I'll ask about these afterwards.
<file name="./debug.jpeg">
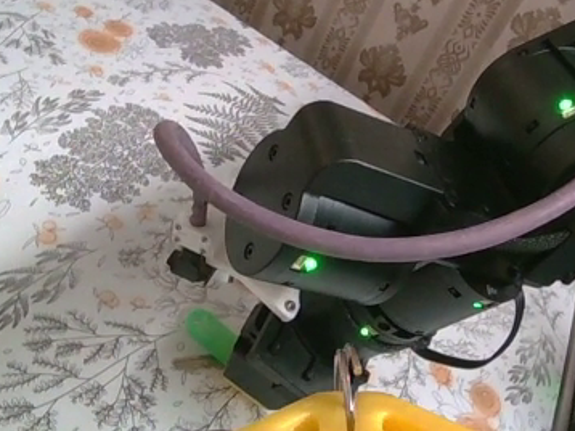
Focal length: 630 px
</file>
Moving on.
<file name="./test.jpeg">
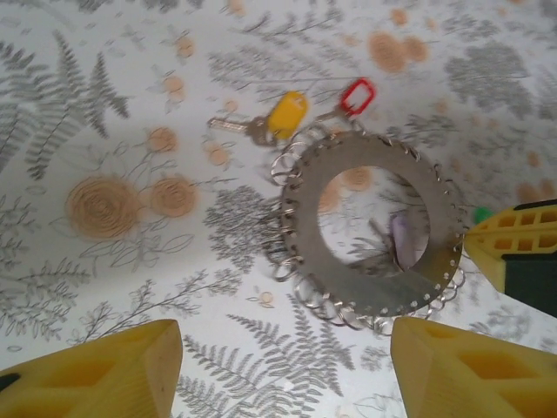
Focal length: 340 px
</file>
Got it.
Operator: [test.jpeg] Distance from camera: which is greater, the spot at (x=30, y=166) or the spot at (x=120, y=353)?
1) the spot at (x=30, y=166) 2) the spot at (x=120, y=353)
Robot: 1
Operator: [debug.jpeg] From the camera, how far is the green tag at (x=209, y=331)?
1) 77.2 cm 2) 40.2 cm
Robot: 2
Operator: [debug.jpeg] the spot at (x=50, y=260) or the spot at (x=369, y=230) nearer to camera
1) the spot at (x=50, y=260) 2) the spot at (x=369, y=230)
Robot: 2
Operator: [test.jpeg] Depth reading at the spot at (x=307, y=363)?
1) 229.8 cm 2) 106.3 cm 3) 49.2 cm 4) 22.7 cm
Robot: 4
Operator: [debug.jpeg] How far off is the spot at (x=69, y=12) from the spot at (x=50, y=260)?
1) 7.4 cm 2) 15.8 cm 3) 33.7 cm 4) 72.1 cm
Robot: 3
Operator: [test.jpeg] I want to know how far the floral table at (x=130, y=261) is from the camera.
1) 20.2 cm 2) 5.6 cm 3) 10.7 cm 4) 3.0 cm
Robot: 1
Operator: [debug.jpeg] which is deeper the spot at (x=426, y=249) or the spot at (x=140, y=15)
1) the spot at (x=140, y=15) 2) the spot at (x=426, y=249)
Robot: 1
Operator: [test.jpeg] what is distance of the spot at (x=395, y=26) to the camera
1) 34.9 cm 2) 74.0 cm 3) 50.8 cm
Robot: 1
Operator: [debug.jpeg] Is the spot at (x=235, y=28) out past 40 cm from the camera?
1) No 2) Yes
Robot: 2
